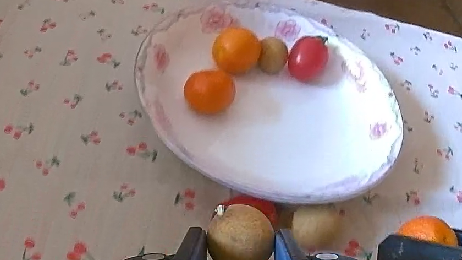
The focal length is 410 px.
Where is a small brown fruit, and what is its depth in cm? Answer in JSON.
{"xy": [273, 54], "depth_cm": 30.4}
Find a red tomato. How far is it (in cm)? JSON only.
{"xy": [308, 58], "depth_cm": 30.6}
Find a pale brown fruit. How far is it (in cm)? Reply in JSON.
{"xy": [314, 225], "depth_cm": 22.7}
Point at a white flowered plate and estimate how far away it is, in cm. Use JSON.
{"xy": [300, 168], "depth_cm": 26.7}
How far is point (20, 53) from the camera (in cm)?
27.6
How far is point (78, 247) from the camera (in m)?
0.204
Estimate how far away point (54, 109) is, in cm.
25.3
